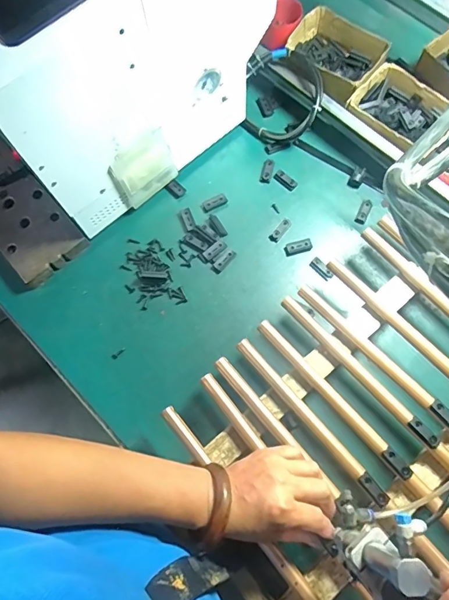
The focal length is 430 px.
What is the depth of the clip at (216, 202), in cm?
62.5
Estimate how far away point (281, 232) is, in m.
0.607
